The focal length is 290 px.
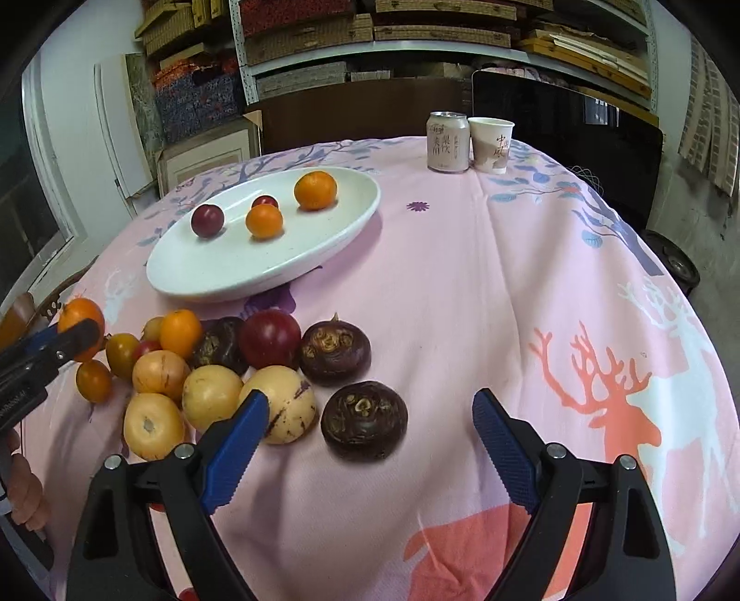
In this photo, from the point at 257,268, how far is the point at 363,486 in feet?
0.64

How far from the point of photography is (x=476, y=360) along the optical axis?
0.16 metres

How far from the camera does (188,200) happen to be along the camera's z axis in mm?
434

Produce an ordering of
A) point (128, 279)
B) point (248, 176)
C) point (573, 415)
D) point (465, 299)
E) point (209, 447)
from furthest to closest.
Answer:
point (248, 176) > point (128, 279) > point (465, 299) > point (573, 415) > point (209, 447)

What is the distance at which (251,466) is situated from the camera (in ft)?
0.42

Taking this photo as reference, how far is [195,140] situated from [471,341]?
1.47m

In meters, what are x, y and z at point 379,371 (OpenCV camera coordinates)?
(0.004, 0.032, 0.165)

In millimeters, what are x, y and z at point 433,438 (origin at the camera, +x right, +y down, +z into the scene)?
(31, 62, 133)

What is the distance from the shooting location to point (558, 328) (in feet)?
0.50

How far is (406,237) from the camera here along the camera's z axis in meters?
0.26

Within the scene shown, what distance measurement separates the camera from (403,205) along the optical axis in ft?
1.00

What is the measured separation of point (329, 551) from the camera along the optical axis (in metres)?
0.10

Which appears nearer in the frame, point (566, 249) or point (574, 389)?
point (574, 389)

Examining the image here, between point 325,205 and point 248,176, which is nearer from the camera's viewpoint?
point 325,205

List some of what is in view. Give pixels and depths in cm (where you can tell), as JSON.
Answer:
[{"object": "dark water chestnut", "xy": [365, 420]}, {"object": "red plum", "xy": [269, 338], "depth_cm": 15.1}]

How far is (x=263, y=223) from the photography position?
0.26 m

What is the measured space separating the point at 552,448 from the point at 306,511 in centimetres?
11.2
